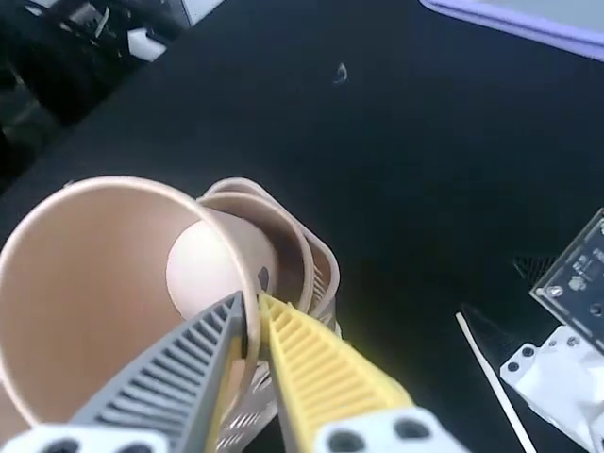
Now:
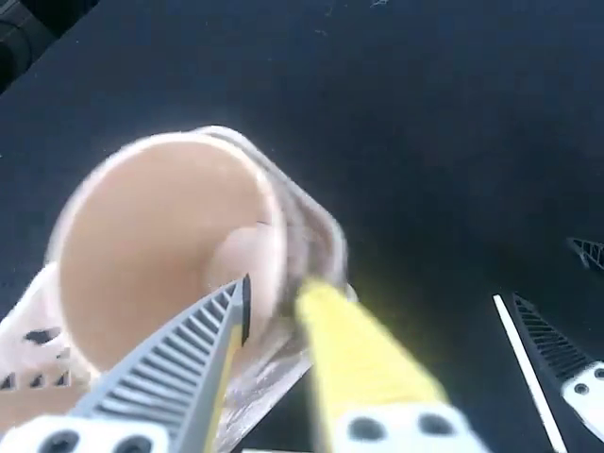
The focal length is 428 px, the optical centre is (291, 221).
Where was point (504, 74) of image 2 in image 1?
[451, 122]
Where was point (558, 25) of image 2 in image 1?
[494, 80]
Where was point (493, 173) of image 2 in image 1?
[447, 203]
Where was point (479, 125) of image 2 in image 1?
[433, 164]
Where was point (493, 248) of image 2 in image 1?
[452, 268]
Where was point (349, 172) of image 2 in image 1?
[324, 209]
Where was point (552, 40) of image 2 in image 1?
[490, 93]
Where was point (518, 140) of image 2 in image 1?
[467, 175]
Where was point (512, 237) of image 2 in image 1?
[469, 257]
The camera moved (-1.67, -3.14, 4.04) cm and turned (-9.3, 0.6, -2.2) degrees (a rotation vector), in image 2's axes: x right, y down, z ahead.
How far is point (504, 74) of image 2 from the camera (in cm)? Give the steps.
In image 1: (451, 122)
Lens distortion: small
Without the rotation = (451, 122) rotated by (9.3, -0.6, 2.2) degrees = (459, 52)
Disparity in x = 459 - 504 = -45 px
Pixels from centre = 459 - 291 = 168 px
Depth = (focal length × move right - pixels from centre × move ahead) / disparity = (428 × (-1.67) - 168 × 4.04) / (-45) = (-714.76 - 678.72) / (-45) = -1393.48 / (-45) = 31.0 cm
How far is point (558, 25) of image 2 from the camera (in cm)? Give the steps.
In image 1: (494, 80)
Lens distortion: small
Without the rotation = (494, 80) rotated by (9.3, -0.6, 2.2) degrees = (509, 8)
Disparity in x = 509 - 558 = -49 px
Pixels from centre = 509 - 291 = 218 px
Depth = (focal length × move right - pixels from centre × move ahead) / disparity = (428 × (-1.67) - 218 × 4.04) / (-49) = (-714.76 - 880.72) / (-49) = -1595.48 / (-49) = 32.6 cm
